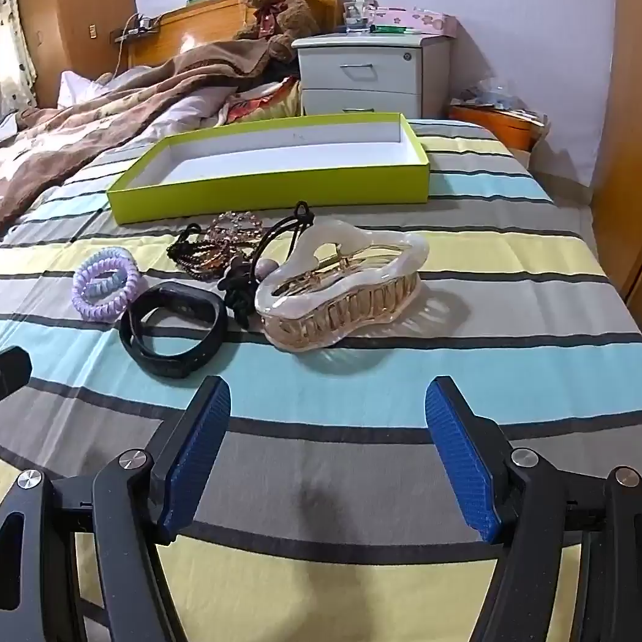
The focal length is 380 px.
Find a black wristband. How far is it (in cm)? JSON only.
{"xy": [190, 301], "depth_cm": 20.1}
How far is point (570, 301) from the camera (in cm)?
19.2
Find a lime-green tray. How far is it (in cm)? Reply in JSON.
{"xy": [322, 171], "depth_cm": 27.1}
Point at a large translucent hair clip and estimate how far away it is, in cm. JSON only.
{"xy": [312, 301], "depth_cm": 16.7}
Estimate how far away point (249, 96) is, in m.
1.04
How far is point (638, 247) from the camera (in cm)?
58.0
